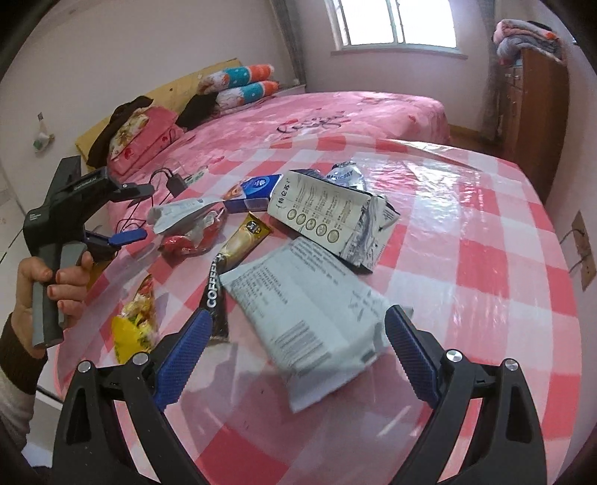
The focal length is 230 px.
What's the camera depth reading for the red crumpled wrapper at (190, 238) (cm)?
Answer:
24.3
Which has more distance from the camera: the spot at (426, 136) or the pink-and-white checked plastic cloth at (485, 261)?
Answer:
spot at (426, 136)
What is the direct line distance between the grey-white printed plastic pouch at (309, 317) and the red crumpled wrapper at (190, 238) (cm)?
Answer:
17.5
If I'm looking through this camera, how far away is the grey-white printed plastic pouch at (309, 317) (cm)?
Answer:
14.3
depth from camera for the yellow snack bag at (134, 320)
(Unit: cm)
Answer:
15.1
How far back is the spot at (377, 140) relative to the torn white printed carton at (335, 216), as seen by the camera (cm)?
Answer:
16.1
Can you tell me whether the gold-and-black coffee stick sachet at (231, 257) or the spot at (487, 146) is closer to the camera?
Answer:
gold-and-black coffee stick sachet at (231, 257)
The spot at (394, 103) or the spot at (409, 410): which one is farther away from the camera?
Answer:
spot at (394, 103)
